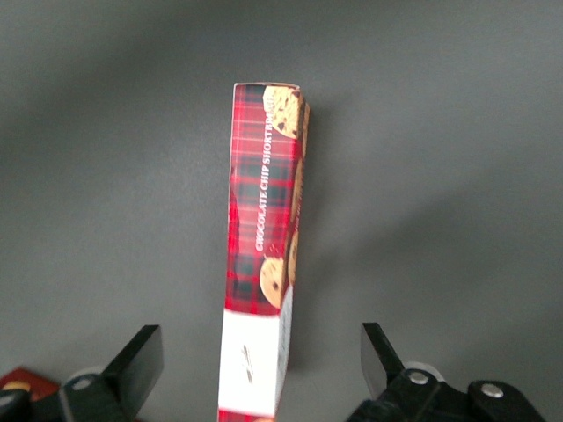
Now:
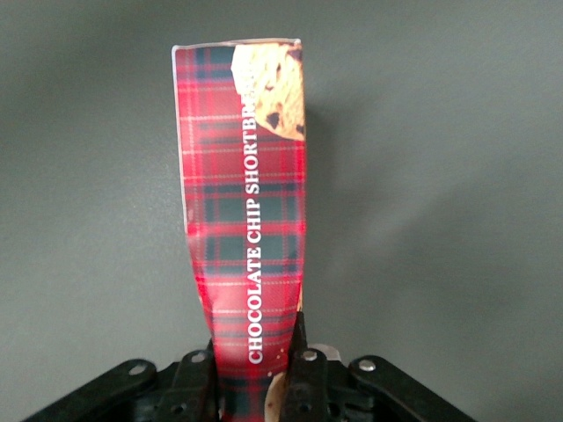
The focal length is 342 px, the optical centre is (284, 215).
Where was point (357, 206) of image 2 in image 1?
[343, 170]
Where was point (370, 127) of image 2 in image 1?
[355, 111]
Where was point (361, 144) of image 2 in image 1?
[348, 124]
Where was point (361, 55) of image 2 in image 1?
[351, 56]
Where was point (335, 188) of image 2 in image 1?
[327, 156]
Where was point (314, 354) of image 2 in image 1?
on the gripper
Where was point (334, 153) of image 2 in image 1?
[328, 130]
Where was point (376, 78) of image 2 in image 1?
[361, 74]
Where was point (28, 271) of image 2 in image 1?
[91, 214]
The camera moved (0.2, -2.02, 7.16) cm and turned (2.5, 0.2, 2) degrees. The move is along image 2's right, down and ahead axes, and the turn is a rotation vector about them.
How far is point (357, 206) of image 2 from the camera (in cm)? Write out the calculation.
In image 1: (343, 170)
Lens distortion: small
Corrected for the turn = (343, 170) rotated by (-2.5, -0.2, -2) degrees = (340, 183)
Disparity in y = 183 - 206 = -23 px
Pixels from centre = 183 - 215 = -32 px
Depth = (focal length · move down - pixels from centre · move ahead) / disparity = (342 · (-2.02) - (-32) · 7.16) / (-23) = (-690.84 - (-229.12)) / (-23) = -461.72 / (-23) = 20.1 cm
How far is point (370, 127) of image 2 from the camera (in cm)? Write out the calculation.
In image 1: (355, 111)
Lens distortion: small
Corrected for the turn = (355, 111) rotated by (-2.5, -0.2, -2) degrees = (350, 125)
Disparity in x = 350 - 370 = -20 px
Pixels from centre = 350 - 284 = 66 px
Depth = (focal length · move right - pixels from centre · move ahead) / disparity = (342 · 0.2 - 66 · 7.16) / (-20) = (68.4 - 472.56) / (-20) = -404.16 / (-20) = 20.2 cm
